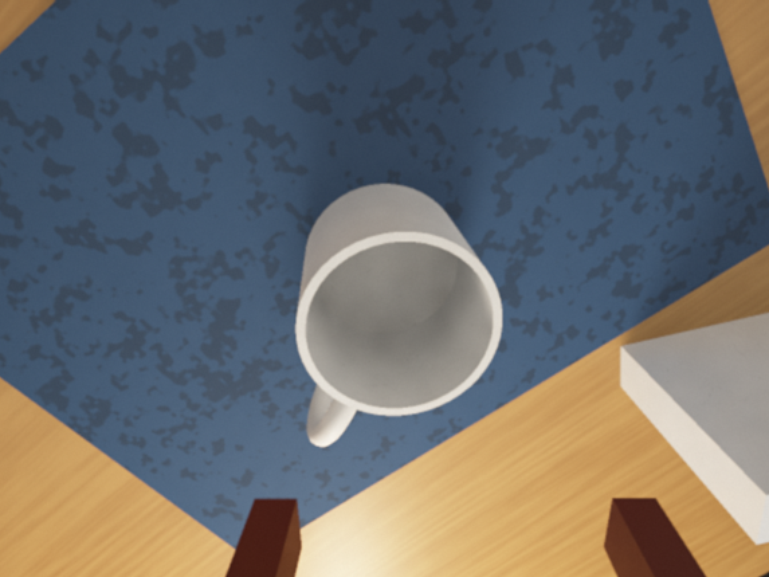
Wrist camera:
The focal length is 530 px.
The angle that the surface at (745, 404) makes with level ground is 90 degrees.
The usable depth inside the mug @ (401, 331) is 59 mm.
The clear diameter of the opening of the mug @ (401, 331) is 65 mm.
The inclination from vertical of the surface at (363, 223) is 0 degrees.
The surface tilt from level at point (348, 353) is 90 degrees.
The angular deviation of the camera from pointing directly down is 24 degrees.
